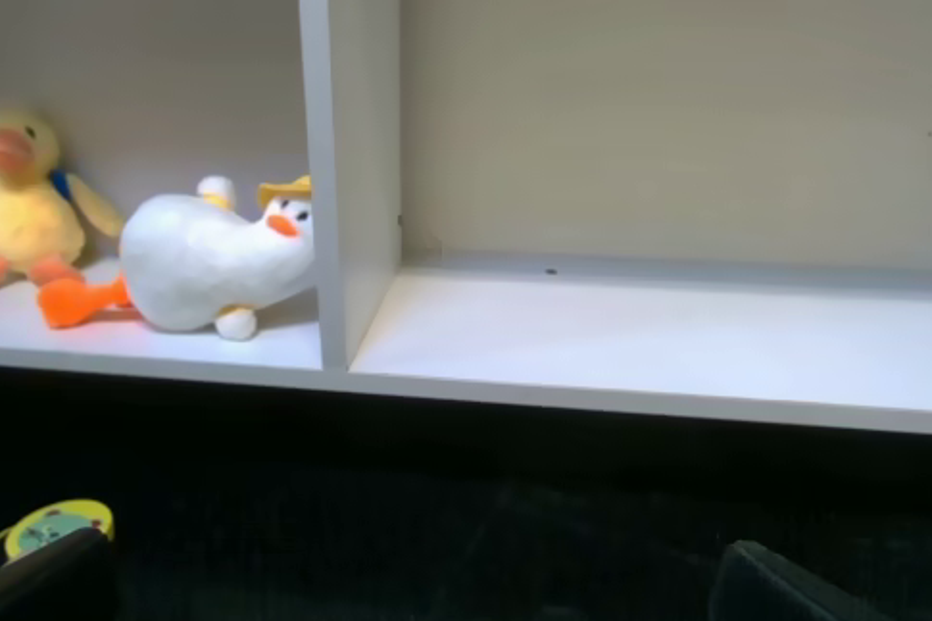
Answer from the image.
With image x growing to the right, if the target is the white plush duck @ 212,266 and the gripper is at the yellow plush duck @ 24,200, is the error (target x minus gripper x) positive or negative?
positive

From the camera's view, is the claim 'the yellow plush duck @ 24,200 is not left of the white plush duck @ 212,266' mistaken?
yes

